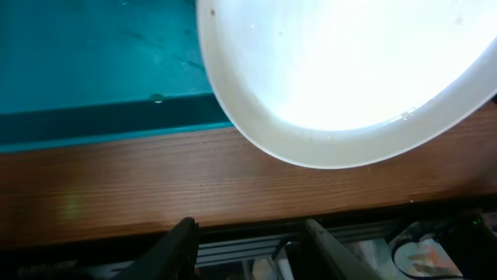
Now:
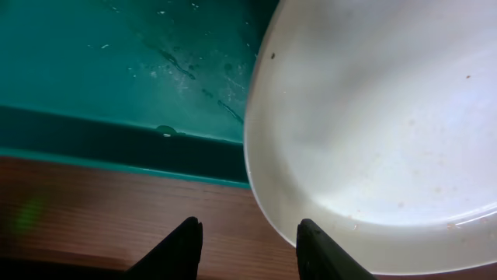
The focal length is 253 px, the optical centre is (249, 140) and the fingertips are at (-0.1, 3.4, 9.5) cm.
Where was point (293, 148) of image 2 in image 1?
[254, 81]
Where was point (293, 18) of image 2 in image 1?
out of view
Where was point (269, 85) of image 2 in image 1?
[219, 36]
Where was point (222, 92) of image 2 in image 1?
[189, 53]
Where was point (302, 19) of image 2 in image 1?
out of view
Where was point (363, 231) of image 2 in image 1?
[337, 138]
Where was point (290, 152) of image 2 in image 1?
[253, 85]
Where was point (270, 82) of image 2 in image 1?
[219, 33]
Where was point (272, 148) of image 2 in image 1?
[240, 86]
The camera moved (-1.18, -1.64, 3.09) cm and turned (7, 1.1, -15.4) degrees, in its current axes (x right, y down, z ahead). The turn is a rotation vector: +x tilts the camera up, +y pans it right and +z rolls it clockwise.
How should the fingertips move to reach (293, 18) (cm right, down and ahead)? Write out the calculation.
Match in image 1: out of view, so can't triangulate
Depth ≈ 8.1 cm
Right of the camera = (x − centre x) × depth / focal length = (293 − 249) × 8.1 / 253 = 1.4 cm
Down from the camera = (y − centre y) × depth / focal length = (18 − 140) × 8.1 / 253 = -3.9 cm
Offset = (right, down, depth) − fingertips = (1.4, -3.9, 8.1) − (-0.1, 3.4, 9.5) = (1.5, -7.3, -1.4) cm
If I closed now, would that point be between the fingertips? no
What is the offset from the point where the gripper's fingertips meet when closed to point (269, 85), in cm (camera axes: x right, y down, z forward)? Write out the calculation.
Match in image 1: (219, 36)
Lens distortion: small
Corrected for the turn = (219, 36) rotated by (-7, -1.1, 15.4) degrees = (239, 66)
Shift in x = 239 − 269 = -30 px
Pixels from centre = 239 − 249 = -10 px
Depth = (focal length × move right − pixels from centre × move ahead) / shift = (253 × (-1.18) − (-10) × 3.09) / (-30) = (-298.54 − (-30.9)) / (-30) = -267.64 / (-30) = 8.9 cm
Right of the camera = (x − centre x) × depth / focal length = (269 − 249) × 8.9 / 253 = 0.7 cm
Down from the camera = (y − centre y) × depth / focal length = (85 − 140) × 8.9 / 253 = -1.9 cm
Offset = (right, down, depth) − fingertips = (0.7, -1.9, 8.9) − (-0.1, 3.4, 9.5) = (0.8, -5.3, -0.6) cm
If I closed now, would that point be between the fingertips? no
